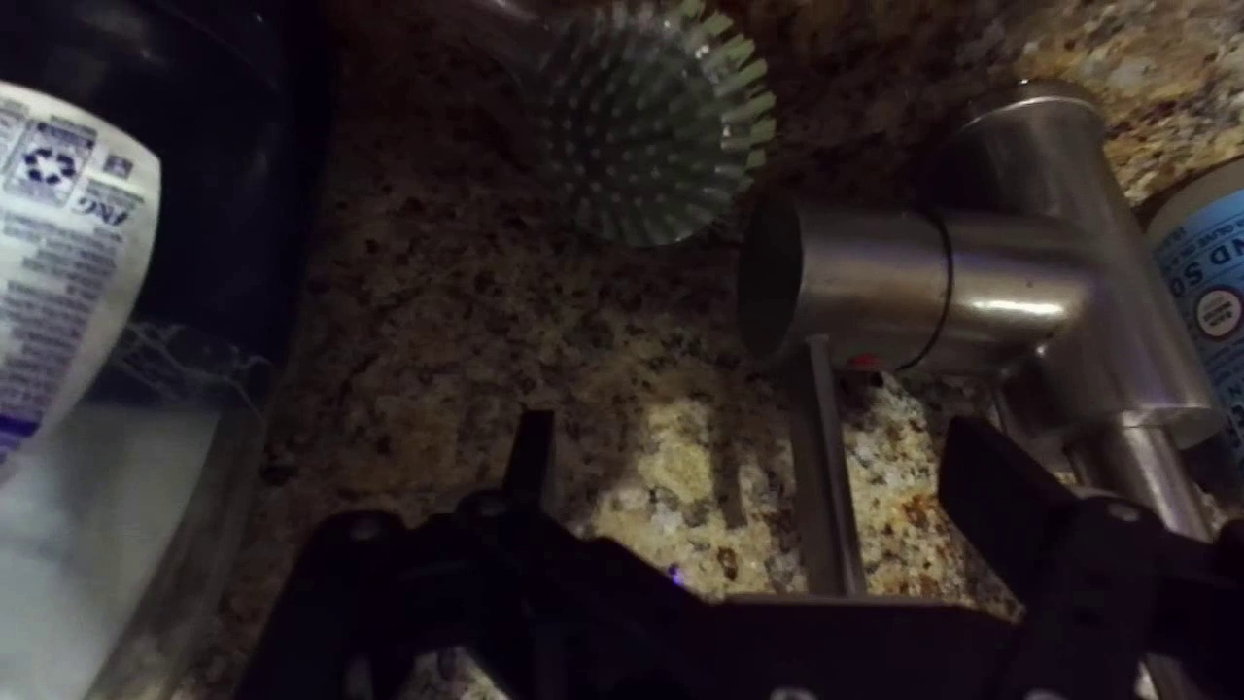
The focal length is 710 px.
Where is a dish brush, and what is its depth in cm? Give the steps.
Position in the image: (649, 95)
Endpoints: (536, 143), (773, 96)
Size in pixels = sqrt((773 - 536)^2 + (143 - 96)^2) = 242 px
Physical size ≈ 6.4 cm
Distance from the camera = focal length * physical size / size in pixels = 710 * 6.4 / 242 = 18.8 cm
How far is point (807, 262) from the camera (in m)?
0.17
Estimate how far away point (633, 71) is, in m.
0.17
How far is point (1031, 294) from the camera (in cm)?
18.4
